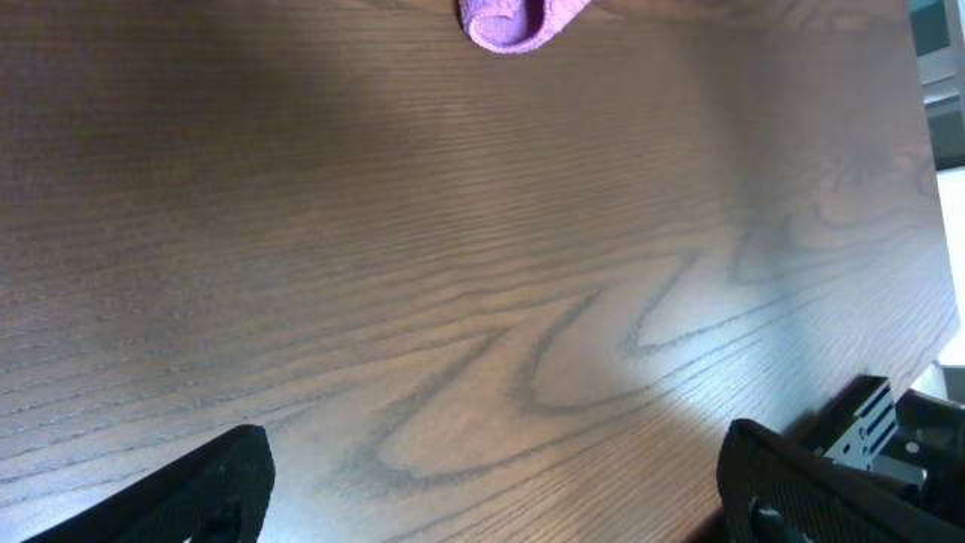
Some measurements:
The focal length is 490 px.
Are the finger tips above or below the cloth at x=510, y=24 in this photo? In the photo, the finger tips are below the cloth at x=510, y=24.
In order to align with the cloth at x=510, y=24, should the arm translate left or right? Looks like right.
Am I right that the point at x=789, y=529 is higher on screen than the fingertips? No.
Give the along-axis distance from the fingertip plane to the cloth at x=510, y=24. Around 10.1 inches forward.
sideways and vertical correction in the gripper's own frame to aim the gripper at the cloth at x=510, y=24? The gripper should go 0.6 inches right and 3.0 inches up.
